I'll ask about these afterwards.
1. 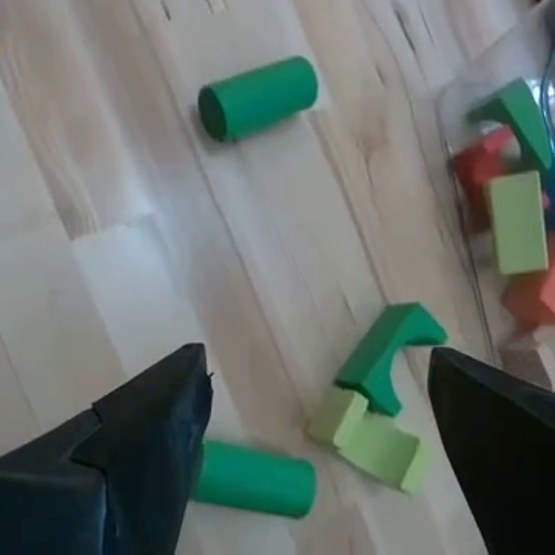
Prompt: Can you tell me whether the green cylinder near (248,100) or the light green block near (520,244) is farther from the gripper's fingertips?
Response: light green block

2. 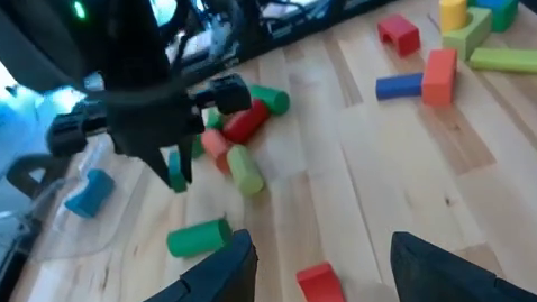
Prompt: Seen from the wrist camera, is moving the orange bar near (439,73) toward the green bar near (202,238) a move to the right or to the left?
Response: left

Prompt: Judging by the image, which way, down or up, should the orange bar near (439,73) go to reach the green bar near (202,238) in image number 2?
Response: down

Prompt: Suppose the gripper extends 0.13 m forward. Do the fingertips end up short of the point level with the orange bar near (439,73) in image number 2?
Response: Yes.

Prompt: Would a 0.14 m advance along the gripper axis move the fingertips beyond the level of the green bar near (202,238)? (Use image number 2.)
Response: No.

